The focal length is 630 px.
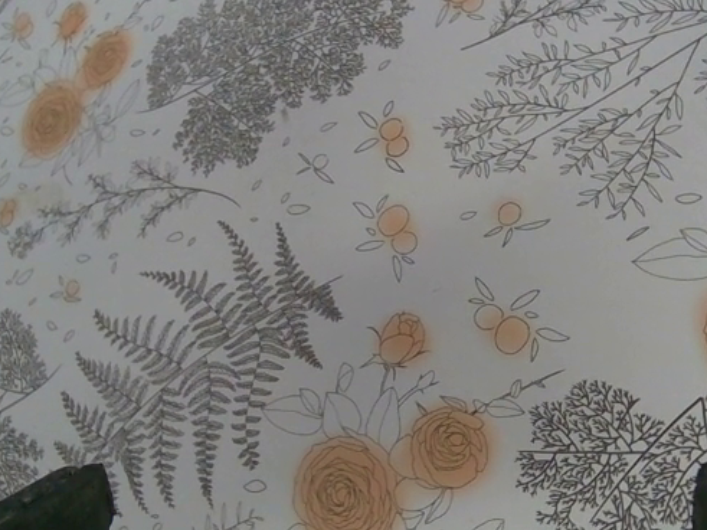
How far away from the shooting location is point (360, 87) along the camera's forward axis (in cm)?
25.0

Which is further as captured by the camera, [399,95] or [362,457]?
[399,95]

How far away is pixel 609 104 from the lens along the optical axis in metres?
0.208

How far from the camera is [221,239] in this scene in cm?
26.0

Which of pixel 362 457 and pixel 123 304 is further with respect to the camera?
pixel 123 304

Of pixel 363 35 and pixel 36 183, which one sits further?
pixel 36 183

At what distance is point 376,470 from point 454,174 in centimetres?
10.7

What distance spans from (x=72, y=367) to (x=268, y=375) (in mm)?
98

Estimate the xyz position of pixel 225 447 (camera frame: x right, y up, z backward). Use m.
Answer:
(-0.048, -0.069, -0.237)

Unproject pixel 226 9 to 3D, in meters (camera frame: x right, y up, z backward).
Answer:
(-0.058, 0.117, -0.289)

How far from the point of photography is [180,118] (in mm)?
284

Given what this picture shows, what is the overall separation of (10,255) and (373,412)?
0.665 ft

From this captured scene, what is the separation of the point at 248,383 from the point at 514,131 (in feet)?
0.446

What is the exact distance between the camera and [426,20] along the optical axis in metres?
0.245

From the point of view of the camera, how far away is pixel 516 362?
20.2 cm

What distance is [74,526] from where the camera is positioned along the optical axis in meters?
0.086

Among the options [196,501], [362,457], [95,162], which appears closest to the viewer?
[362,457]

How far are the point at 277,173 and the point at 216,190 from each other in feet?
0.096

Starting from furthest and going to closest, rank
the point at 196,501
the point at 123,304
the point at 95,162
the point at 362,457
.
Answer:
the point at 95,162, the point at 123,304, the point at 196,501, the point at 362,457

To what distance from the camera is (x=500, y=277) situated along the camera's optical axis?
0.210 metres

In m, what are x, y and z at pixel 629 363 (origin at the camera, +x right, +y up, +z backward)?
(0.086, -0.031, -0.188)

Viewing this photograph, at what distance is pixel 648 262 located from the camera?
192mm

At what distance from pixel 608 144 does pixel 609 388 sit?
81 millimetres
